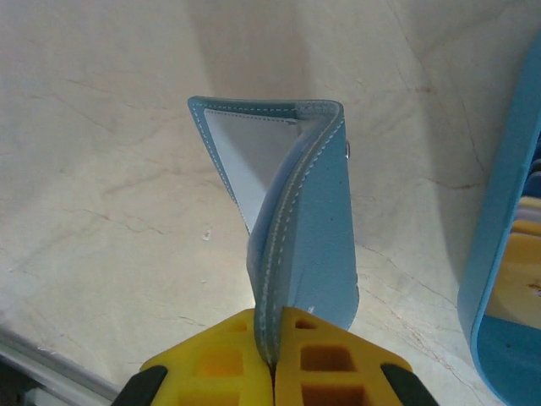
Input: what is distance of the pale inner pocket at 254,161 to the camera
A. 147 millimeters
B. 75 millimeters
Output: A.
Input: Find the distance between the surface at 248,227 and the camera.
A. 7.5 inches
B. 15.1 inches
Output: A.
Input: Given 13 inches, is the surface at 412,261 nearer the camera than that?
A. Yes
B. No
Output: A.
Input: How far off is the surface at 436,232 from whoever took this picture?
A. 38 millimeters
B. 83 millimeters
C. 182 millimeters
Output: C.
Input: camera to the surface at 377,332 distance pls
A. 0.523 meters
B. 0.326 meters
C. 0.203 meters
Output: C.
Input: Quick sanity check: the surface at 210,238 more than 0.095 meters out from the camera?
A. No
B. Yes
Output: B.
